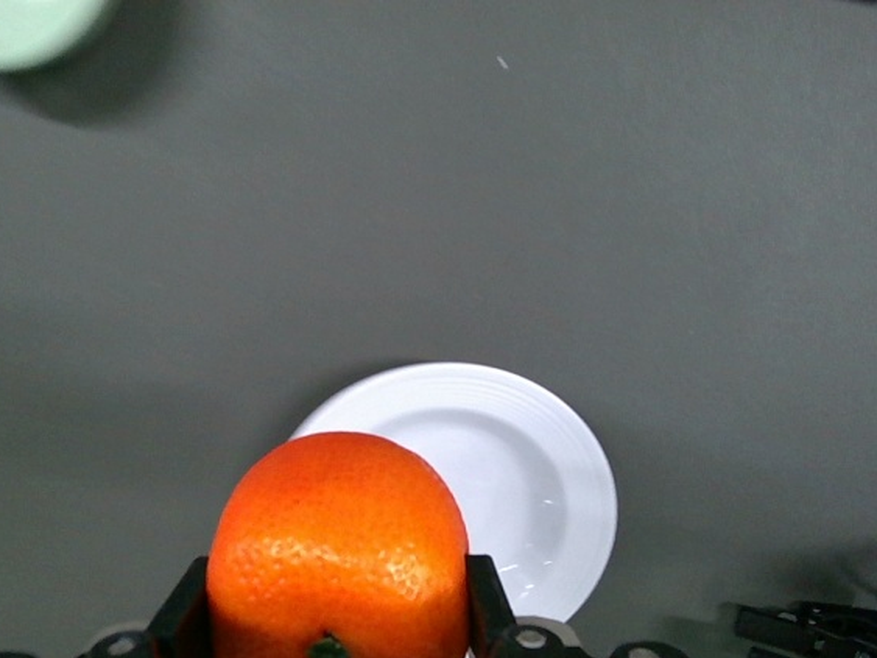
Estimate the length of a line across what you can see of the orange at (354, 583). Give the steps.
Physical size ≈ 5.8 cm
Edge pixels: (207, 586), (464, 581)
Size in pixels = √((464 - 207)² + (586 - 581)²) = 257 px
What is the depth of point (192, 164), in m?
0.350
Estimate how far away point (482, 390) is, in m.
0.367
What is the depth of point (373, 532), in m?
0.128
